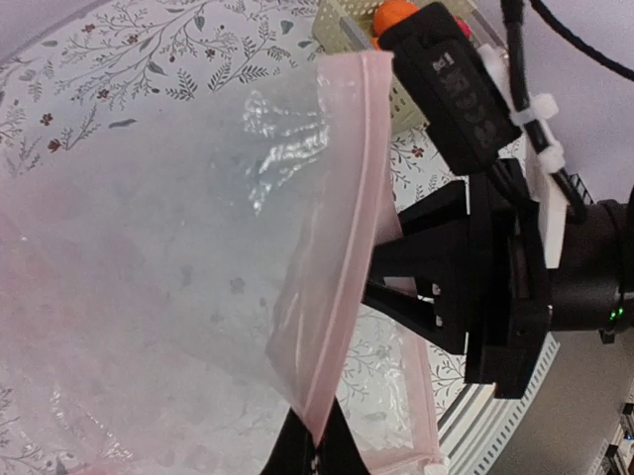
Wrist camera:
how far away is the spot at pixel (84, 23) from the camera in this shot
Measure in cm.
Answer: 32.1 cm
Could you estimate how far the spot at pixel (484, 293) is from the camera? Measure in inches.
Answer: 4.5 in
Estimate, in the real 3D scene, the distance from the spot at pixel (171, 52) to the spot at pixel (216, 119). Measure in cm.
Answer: 11.6 cm
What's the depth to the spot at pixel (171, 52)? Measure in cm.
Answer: 34.7 cm
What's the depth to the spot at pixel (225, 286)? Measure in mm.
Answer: 310 mm
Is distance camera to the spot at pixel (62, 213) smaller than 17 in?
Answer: yes
